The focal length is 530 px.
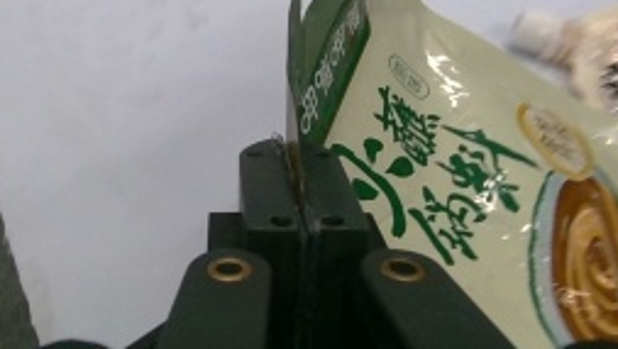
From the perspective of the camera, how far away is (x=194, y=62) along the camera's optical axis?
25.6 centimetres

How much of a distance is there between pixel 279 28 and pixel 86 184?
125mm

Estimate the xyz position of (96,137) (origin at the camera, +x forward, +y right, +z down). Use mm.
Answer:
(227, -96, -16)

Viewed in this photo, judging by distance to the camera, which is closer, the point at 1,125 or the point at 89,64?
the point at 1,125

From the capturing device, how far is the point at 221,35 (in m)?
0.266

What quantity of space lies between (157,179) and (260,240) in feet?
0.481

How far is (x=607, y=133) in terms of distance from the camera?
23.0cm

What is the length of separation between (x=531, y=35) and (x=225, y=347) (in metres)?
0.237

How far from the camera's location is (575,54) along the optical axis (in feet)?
0.820

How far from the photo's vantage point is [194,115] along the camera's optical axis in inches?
9.31

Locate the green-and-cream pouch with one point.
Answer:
[448,181]

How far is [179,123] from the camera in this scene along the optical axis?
0.767 feet

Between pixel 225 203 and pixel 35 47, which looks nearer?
pixel 225 203

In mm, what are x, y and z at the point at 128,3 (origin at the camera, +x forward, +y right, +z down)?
(280, -100, -95)

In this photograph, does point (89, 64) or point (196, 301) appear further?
point (89, 64)

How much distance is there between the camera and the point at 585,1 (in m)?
0.285

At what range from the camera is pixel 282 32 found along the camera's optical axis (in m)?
0.269
